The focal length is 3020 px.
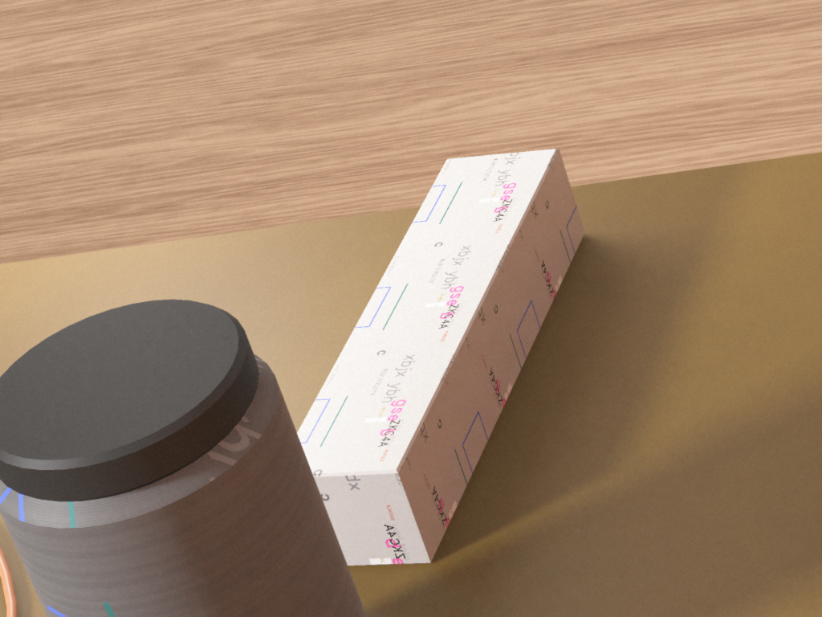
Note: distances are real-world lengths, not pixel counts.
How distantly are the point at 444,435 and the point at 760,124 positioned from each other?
1.554 m

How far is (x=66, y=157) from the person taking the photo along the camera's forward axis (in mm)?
2880

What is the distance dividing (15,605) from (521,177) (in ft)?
0.812

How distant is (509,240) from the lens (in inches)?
43.10

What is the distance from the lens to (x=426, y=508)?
3.313 ft

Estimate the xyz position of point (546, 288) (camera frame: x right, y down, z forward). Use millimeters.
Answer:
(50, -8, 1121)

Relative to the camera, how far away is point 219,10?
10.037ft

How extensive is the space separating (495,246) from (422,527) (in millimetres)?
133

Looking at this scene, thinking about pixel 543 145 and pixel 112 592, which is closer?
pixel 112 592

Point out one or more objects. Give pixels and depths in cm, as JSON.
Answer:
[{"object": "box", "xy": [439, 353], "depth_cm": 104.4}]

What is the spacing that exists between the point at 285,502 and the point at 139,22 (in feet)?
7.403

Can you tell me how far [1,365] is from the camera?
3.970 ft

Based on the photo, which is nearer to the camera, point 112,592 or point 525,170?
point 112,592

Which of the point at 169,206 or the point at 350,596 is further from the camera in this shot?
the point at 169,206

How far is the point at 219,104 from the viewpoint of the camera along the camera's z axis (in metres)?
2.878

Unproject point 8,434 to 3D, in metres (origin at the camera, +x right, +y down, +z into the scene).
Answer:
(-0.116, 0.036, 0.867)

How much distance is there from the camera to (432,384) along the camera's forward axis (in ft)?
3.375

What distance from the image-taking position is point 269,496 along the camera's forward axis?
87.0 cm
